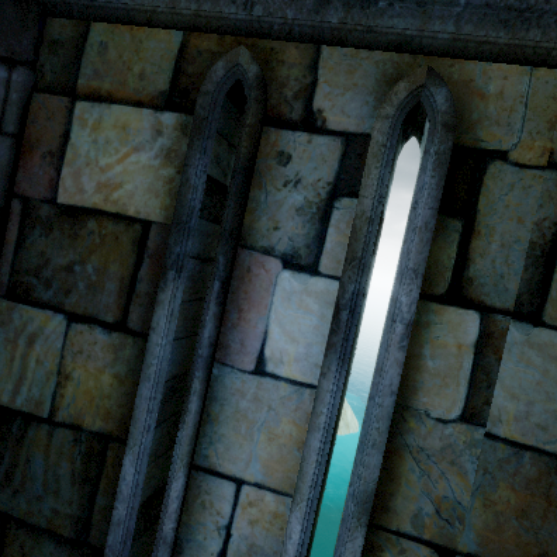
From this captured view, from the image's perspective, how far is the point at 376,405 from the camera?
222cm

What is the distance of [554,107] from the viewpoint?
6.78ft

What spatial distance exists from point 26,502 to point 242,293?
1.85 m

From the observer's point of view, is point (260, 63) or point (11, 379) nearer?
point (260, 63)

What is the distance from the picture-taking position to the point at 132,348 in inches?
101

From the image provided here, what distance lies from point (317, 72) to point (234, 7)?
58cm

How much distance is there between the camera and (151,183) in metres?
2.56

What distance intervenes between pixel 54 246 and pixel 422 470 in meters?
2.39

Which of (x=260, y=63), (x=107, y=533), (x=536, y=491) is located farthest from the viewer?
(x=107, y=533)

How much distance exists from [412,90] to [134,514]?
2712 mm

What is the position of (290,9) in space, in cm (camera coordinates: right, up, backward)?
(6, 140, -233)

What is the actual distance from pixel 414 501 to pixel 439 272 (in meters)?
1.13

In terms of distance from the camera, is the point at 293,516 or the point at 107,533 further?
the point at 107,533

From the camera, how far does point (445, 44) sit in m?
2.17

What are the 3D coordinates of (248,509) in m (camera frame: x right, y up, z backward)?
(-0.16, -1.23, -2.40)

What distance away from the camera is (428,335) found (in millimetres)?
2190

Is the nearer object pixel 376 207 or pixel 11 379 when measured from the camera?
pixel 376 207

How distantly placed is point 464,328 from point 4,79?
9.84 ft

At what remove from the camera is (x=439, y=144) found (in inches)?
84.5

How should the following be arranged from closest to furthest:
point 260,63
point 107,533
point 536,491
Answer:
point 536,491 → point 260,63 → point 107,533

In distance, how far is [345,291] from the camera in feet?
7.37

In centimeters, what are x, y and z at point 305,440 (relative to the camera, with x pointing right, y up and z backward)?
(14, -82, -229)

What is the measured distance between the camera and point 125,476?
2525mm
